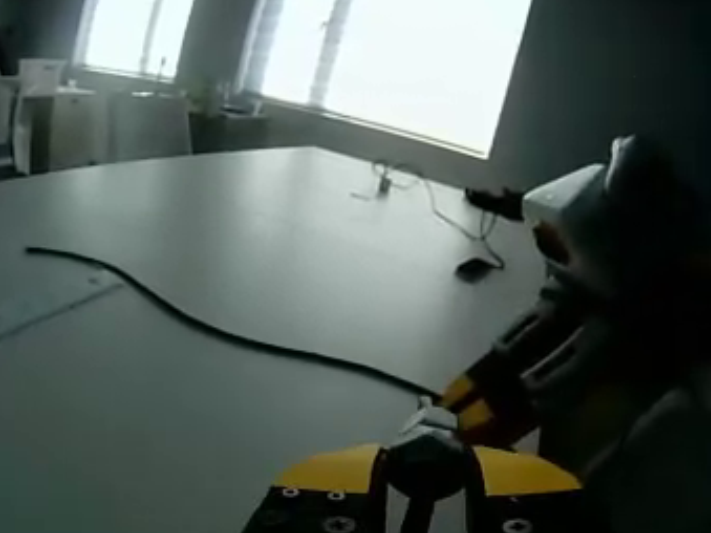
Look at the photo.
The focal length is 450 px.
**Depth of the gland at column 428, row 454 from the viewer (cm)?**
About 11.1 cm.

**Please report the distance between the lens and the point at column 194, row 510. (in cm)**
About 29.2 cm.

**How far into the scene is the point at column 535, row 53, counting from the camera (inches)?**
About 80.2 in.

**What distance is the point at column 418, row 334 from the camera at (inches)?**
About 24.9 in.

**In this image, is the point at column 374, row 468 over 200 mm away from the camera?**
No.

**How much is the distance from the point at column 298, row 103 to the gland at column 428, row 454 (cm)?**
About 301.1 cm.

